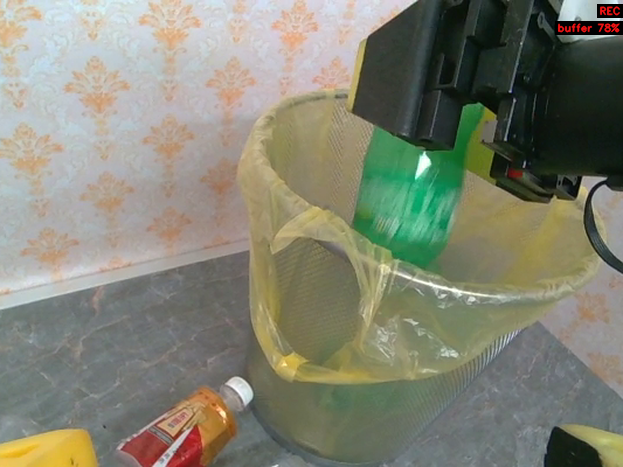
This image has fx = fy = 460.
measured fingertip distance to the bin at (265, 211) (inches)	7.7
